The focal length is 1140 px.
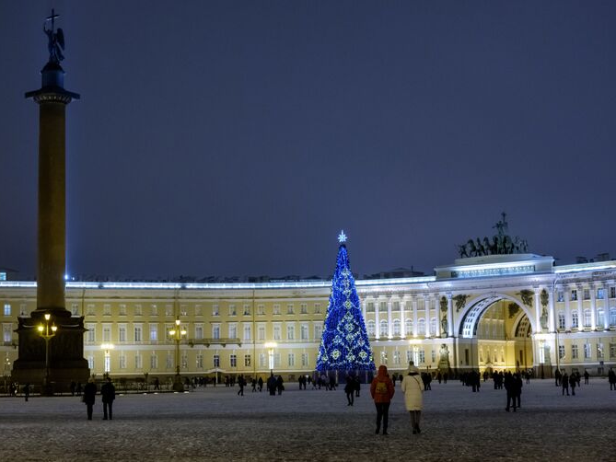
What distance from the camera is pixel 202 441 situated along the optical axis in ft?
71.5

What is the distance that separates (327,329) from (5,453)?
55.2 meters

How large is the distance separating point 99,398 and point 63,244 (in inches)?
372

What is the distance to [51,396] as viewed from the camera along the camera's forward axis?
52.0 meters

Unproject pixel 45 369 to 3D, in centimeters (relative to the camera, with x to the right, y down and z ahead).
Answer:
(-1240, 655, 5351)

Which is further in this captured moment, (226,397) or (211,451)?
(226,397)

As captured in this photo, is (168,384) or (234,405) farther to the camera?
(168,384)

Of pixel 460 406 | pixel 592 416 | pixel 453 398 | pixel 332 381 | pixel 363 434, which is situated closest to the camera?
pixel 363 434

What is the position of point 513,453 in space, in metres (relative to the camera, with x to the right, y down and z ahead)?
(3.33, 3.60, 18.46)

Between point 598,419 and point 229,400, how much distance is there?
23.0 m

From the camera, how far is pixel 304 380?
235ft

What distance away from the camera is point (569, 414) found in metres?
30.4

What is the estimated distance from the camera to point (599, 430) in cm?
2350

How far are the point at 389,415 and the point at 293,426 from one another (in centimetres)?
496

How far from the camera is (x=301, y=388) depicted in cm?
7056

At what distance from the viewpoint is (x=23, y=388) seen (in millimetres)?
53466

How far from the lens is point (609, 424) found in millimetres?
25303

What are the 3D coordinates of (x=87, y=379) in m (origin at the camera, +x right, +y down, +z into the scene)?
(-10.73, 7.22, 55.04)

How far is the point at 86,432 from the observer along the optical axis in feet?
82.2

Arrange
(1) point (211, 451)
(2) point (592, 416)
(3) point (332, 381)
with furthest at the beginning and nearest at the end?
(3) point (332, 381) > (2) point (592, 416) > (1) point (211, 451)

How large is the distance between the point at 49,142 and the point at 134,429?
1224 inches

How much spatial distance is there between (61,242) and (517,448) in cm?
3866

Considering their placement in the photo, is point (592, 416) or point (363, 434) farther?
point (592, 416)
